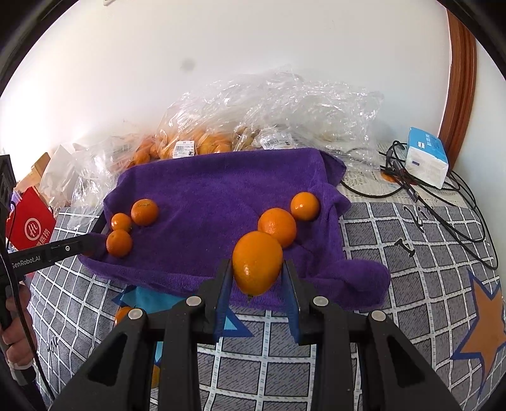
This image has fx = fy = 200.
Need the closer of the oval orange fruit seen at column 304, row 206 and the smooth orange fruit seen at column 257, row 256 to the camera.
That would be the smooth orange fruit.

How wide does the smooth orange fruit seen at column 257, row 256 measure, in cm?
About 2.9 cm across.

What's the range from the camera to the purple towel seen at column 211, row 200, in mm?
It's roughly 268 mm from the lens.

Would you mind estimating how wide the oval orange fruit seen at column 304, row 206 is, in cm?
Around 3.4 cm, I'd say.

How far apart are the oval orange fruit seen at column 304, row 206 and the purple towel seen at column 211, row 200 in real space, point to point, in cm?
Close to 12.9 cm.

